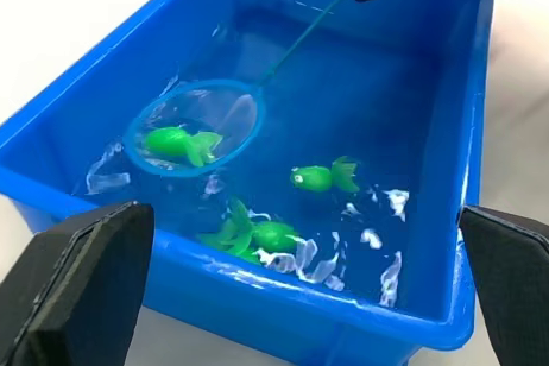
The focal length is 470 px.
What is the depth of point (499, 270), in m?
0.083
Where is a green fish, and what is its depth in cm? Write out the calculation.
Location: (315, 178)
Endpoints: (291, 175), (353, 175)
Apparent size = 353 − 291 = 62 px
True size ≈ 3.6 cm
Depth = focal length × true size / apparent size = 470 × 3.6 / 62 = 27.3 cm
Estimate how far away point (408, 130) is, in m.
0.307
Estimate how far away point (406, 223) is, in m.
0.245
